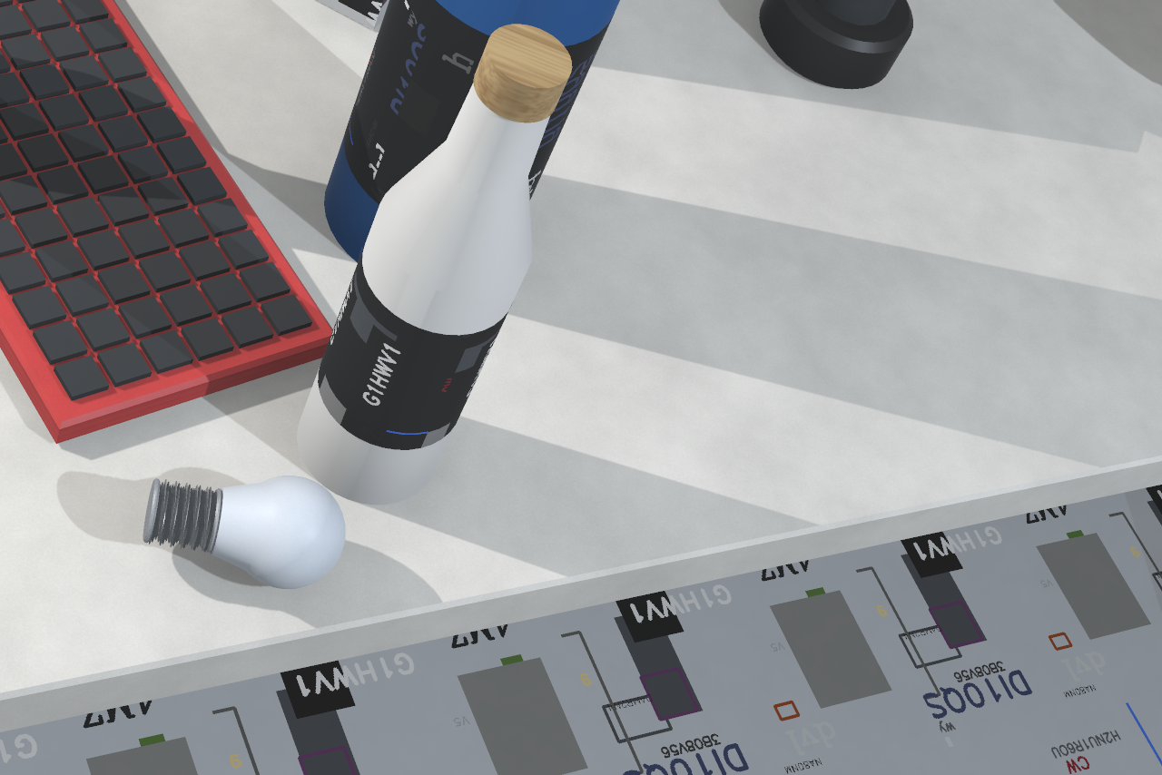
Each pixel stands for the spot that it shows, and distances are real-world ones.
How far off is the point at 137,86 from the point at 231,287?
4.62 inches

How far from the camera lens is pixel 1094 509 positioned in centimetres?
225.6

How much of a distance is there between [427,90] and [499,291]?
12.8 cm

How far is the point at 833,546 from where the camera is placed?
0.951m

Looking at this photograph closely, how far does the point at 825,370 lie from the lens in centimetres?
98.9

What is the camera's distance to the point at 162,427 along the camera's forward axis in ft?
2.783

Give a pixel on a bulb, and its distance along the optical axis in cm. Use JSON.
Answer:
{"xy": [254, 526], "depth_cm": 79.1}

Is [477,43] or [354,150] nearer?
[477,43]

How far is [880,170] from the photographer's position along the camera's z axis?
109.0 cm

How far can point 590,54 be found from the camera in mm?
852

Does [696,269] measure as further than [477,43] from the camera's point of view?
Yes

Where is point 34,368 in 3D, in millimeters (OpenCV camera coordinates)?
(-217, -7, 828)

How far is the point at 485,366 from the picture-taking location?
0.923 metres

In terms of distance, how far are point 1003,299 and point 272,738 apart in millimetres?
928

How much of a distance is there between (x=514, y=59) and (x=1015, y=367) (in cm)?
42.0

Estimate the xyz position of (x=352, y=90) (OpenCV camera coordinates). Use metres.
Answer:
(-0.110, -0.143, 1.000)

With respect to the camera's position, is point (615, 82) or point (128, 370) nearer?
point (128, 370)

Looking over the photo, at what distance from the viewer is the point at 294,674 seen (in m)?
1.821
